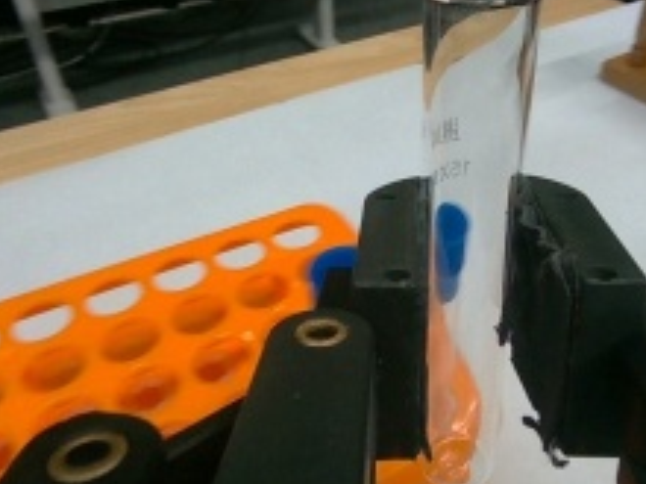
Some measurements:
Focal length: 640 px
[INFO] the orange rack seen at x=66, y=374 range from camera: 0.207 metres
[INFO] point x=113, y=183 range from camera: 0.364 metres
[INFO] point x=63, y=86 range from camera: 1.647 metres
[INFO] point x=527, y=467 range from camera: 0.220 metres
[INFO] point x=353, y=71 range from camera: 0.499 metres
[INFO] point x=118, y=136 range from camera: 0.440 metres
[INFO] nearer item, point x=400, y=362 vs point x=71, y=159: point x=400, y=362
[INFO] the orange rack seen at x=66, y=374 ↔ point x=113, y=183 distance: 0.177 metres
